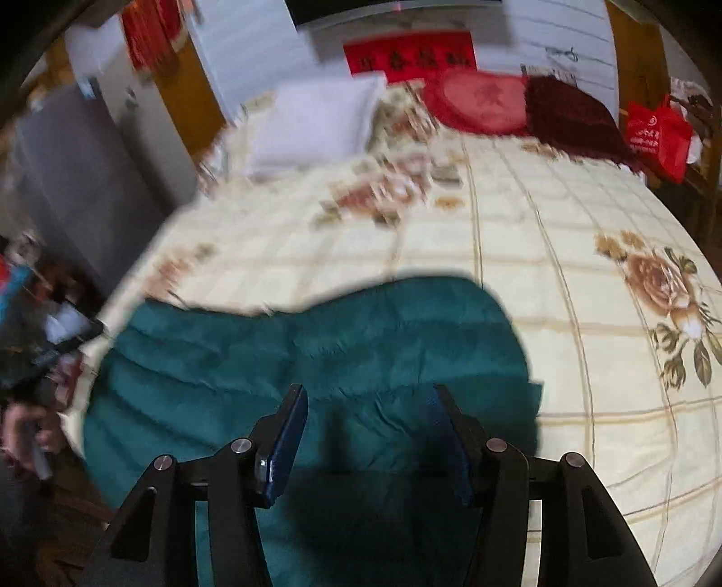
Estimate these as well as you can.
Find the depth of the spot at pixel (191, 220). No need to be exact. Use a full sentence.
The spot at pixel (191, 220) is at a depth of 672 mm.
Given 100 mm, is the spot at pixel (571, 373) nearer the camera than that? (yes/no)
No.
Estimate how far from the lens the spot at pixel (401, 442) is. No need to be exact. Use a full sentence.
The distance between the lens and the spot at pixel (401, 442) is 142 mm.
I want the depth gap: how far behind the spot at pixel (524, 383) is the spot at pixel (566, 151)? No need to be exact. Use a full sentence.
The spot at pixel (566, 151) sits deeper in the scene than the spot at pixel (524, 383), by 411 mm.
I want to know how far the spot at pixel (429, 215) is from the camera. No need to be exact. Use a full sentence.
The spot at pixel (429, 215) appears at a camera distance of 397 mm.
